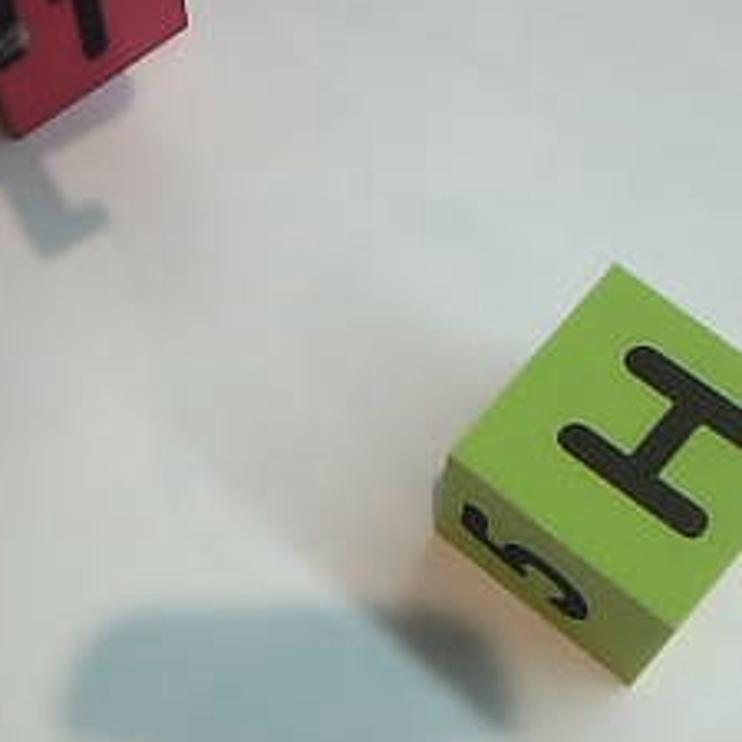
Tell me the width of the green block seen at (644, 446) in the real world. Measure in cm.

5.1 centimeters

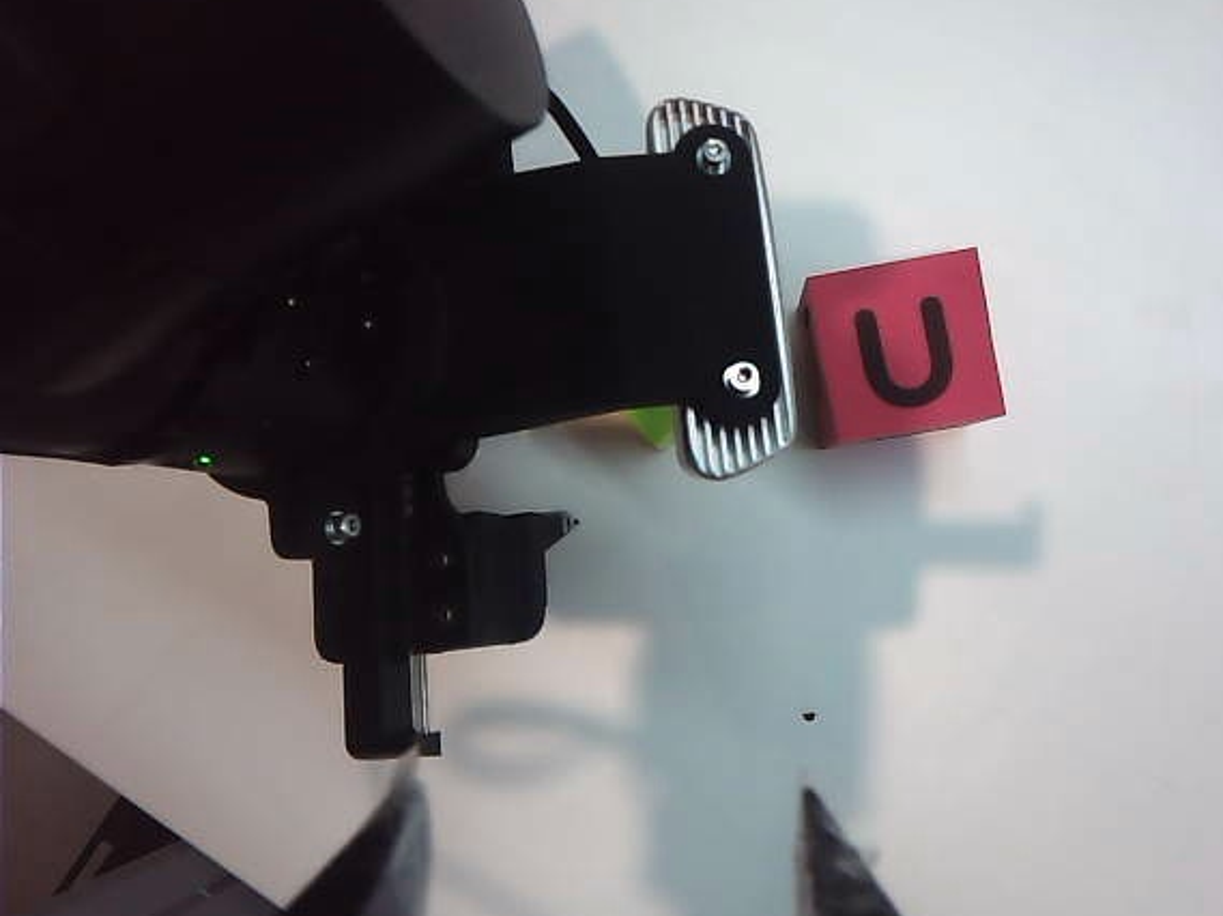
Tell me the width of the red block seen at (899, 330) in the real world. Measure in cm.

5.0 centimeters

